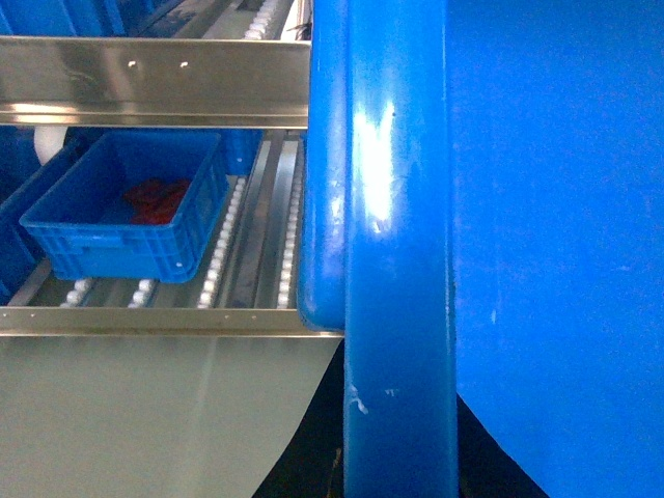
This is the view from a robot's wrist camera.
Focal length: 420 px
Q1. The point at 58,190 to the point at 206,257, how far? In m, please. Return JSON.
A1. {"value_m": 0.330}

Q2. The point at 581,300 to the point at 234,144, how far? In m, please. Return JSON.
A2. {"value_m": 1.071}

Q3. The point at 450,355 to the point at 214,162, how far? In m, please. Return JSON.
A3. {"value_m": 1.046}

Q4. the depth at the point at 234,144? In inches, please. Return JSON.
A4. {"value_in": 45.1}

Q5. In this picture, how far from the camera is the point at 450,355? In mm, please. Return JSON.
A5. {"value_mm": 62}

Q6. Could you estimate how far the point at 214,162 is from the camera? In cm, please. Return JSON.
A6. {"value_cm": 102.4}

